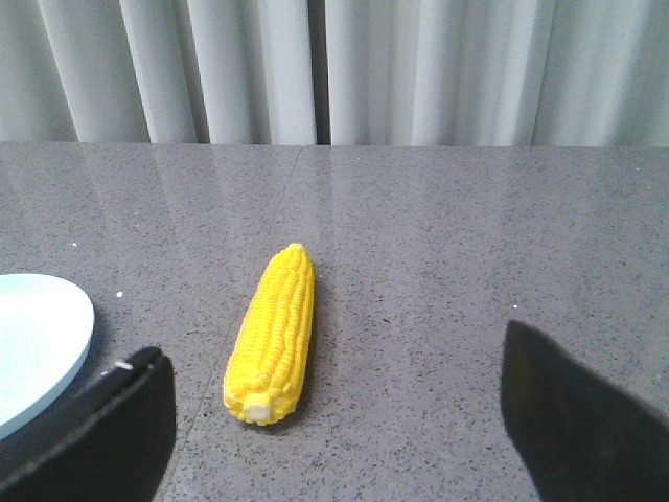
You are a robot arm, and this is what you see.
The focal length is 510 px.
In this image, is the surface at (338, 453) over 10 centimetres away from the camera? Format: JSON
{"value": true}

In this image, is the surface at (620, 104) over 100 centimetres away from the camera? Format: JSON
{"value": false}

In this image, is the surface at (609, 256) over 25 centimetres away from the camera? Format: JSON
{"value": true}

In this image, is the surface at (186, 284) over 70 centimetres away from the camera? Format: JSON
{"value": false}

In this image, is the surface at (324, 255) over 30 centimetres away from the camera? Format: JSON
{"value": true}

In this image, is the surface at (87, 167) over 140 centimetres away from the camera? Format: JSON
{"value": false}

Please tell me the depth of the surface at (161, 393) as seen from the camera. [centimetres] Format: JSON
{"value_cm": 10.8}

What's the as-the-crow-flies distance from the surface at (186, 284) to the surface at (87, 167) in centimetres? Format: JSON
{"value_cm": 31.7}

